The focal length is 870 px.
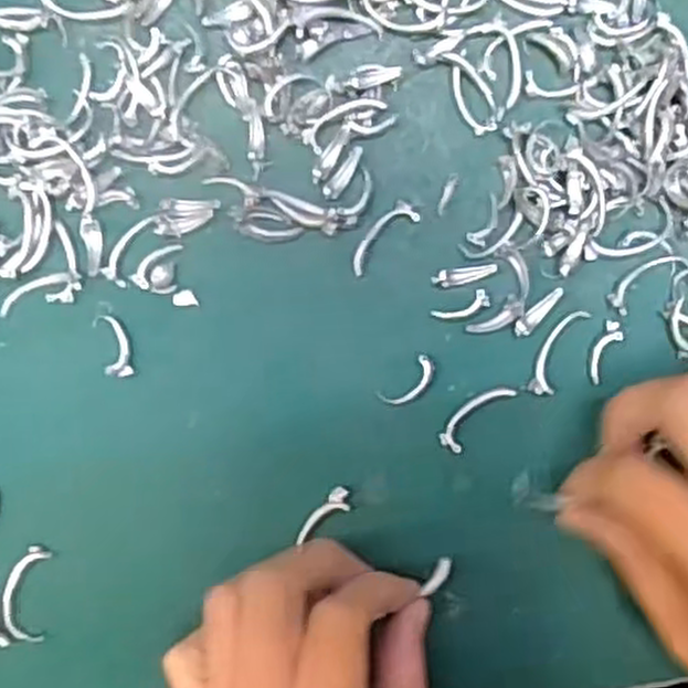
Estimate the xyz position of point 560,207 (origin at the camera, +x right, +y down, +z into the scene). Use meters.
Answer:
(0.074, -0.046, 0.293)

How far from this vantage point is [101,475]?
11.68 inches

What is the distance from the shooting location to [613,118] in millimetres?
296

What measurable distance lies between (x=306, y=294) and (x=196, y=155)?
0.196 feet

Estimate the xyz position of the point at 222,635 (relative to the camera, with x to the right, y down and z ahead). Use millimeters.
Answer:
(-35, 85, 251)

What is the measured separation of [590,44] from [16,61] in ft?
0.64

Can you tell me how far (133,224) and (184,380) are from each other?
0.06 m

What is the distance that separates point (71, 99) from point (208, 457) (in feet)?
0.42

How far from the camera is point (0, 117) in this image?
0.30 m

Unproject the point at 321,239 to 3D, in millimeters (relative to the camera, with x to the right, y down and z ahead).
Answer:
(-7, -35, 298)

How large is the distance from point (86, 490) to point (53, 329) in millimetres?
55

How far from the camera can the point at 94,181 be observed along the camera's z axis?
0.30m

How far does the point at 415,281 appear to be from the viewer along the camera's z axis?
0.975ft

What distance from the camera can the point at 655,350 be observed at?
0.29 m

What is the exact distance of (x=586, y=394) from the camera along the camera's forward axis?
292mm

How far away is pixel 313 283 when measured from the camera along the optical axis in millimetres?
300

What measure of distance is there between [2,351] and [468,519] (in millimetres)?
167

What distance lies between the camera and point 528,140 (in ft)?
0.98
